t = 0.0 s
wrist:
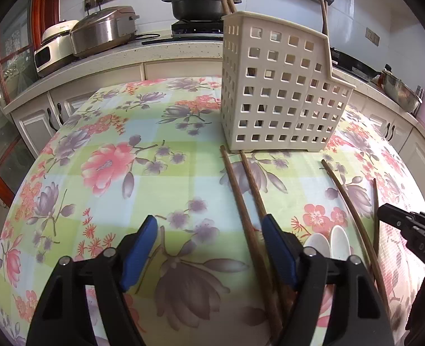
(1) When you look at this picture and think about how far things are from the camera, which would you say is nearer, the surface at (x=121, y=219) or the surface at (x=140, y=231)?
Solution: The surface at (x=140, y=231)
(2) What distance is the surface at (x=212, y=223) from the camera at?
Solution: 5.5 inches
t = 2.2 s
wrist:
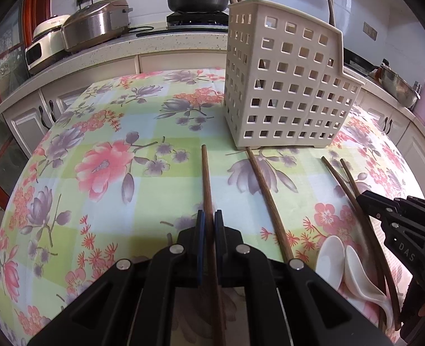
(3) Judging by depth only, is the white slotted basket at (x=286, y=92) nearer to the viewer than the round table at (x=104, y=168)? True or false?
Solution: True
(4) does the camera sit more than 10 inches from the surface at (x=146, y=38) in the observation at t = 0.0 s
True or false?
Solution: True
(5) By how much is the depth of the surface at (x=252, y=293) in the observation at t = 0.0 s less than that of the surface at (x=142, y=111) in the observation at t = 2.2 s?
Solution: 5.2 inches
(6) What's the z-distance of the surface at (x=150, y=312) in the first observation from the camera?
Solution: 3.4 inches
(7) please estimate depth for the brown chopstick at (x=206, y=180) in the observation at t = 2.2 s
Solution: 6.1 inches
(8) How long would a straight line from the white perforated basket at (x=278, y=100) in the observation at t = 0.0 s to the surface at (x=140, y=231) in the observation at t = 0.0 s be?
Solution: 6.2 inches
